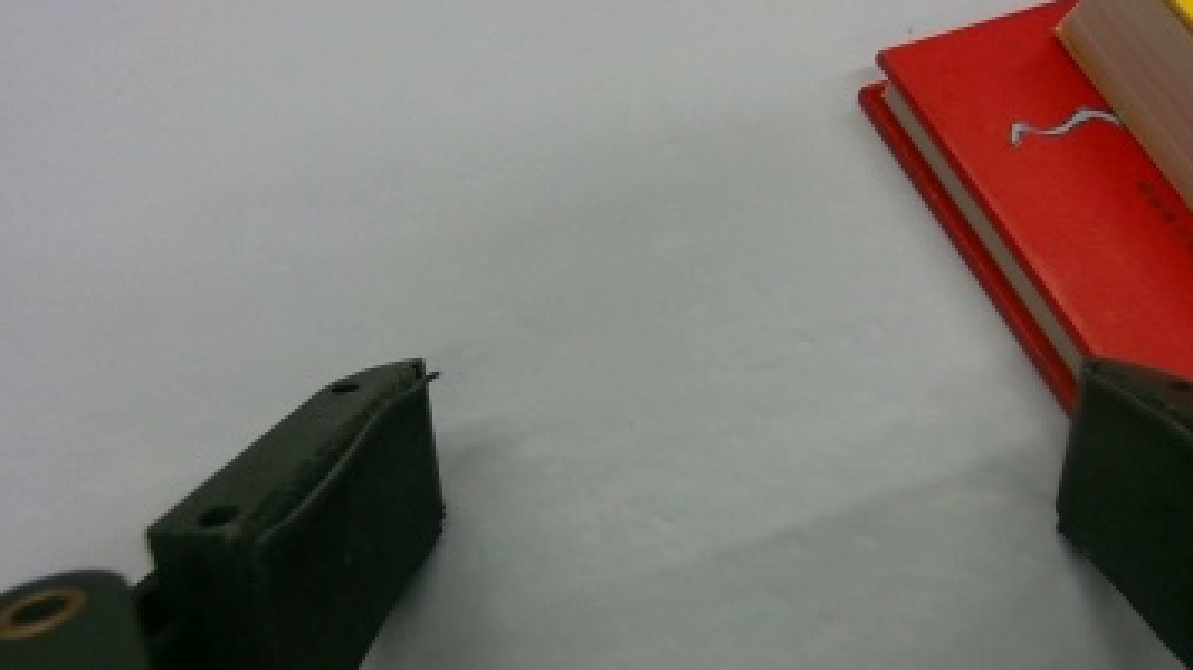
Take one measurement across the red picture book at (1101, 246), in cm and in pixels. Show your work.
Real size ≈ 3.1 cm
Opposite edges: (1002, 312), (1178, 196)
Size in the image = √((1178 - 1002)² + (312 - 196)²) = 211 px
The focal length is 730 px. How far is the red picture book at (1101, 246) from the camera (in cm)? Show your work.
Depth = focal length · real size / size in the image = 730 · 3.1 / 211 = 10.7 cm
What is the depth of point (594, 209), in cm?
12.1
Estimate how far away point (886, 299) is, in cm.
11.4
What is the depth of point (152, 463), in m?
0.10
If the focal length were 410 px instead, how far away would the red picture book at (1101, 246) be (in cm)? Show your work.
Depth = focal length · real size / size in the image = 410 · 3.1 / 211 = 6.0 cm
